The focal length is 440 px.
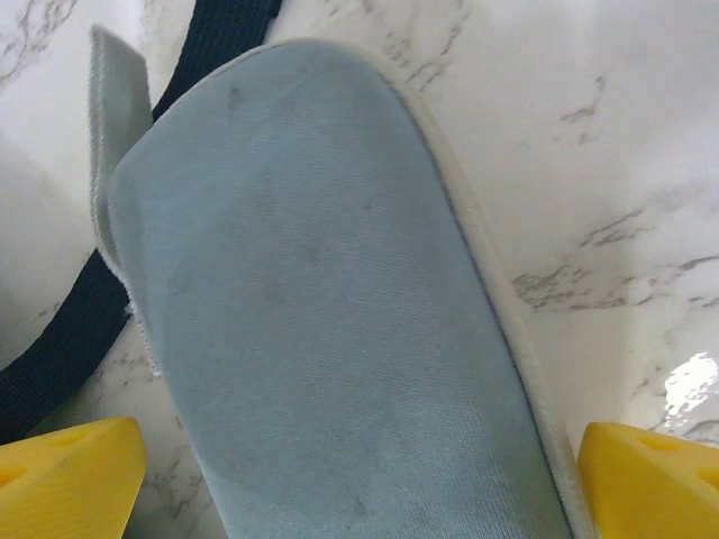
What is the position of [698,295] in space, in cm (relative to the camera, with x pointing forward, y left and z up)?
(9.9, -7.7, -0.5)

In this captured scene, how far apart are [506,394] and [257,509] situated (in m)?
0.063

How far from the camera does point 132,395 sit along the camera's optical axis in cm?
15.3

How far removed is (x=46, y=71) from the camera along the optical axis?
0.146 m

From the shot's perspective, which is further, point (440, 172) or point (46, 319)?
point (46, 319)

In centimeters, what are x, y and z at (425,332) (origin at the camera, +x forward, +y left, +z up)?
(8.3, -1.2, -1.1)

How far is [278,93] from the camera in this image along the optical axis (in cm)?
8.7

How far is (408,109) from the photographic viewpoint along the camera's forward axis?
8.4cm

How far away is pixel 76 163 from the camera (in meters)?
0.147

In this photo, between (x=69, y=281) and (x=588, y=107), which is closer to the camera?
(x=588, y=107)

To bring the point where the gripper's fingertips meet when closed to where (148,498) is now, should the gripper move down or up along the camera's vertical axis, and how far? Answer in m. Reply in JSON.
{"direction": "down", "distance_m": 0.044}

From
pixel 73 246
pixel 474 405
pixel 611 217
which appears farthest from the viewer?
pixel 73 246

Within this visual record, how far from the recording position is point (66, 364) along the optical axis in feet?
0.511

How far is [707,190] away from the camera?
96 mm

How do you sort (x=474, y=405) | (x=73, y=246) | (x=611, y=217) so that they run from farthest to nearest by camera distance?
1. (x=73, y=246)
2. (x=611, y=217)
3. (x=474, y=405)

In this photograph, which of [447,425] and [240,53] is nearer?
[447,425]

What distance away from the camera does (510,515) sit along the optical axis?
8.1 centimetres

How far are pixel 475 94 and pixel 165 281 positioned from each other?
8.5 cm

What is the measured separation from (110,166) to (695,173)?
135 mm

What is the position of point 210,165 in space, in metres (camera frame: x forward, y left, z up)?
(0.091, 0.031, 0.022)

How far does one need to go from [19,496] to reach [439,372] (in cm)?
6.8

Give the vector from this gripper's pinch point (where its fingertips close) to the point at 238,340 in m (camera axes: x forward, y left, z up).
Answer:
(0.001, 0.026, 0.022)

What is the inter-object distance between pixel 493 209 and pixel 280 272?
5.6cm

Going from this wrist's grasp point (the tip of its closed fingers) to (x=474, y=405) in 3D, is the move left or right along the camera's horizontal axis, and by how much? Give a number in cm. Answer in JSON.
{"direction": "right", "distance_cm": 2.1}

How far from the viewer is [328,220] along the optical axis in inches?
3.38

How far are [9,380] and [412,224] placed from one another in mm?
165

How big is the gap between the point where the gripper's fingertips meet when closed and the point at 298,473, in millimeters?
16
